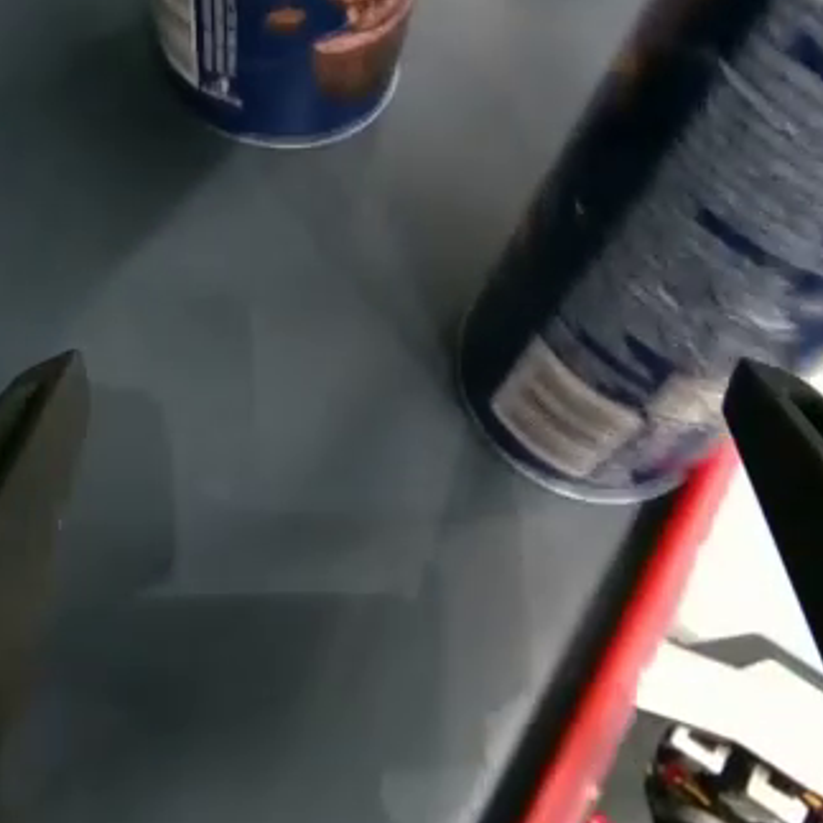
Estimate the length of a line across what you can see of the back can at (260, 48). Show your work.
Physical size ≈ 5.9 cm
Edge pixels: (161, 48), (401, 48)
Size in the image = 401 - 161 = 240 px
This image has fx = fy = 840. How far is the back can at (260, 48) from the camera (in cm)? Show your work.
Distance = focal length · physical size / size in the image = 840 · 5.9 / 240 = 20.6 cm
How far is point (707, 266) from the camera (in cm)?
11.9
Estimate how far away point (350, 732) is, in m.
0.17
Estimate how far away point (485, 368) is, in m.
0.19
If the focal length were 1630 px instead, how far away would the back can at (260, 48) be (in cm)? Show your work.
Distance = focal length · physical size / size in the image = 1630 · 5.9 / 240 = 40.1 cm
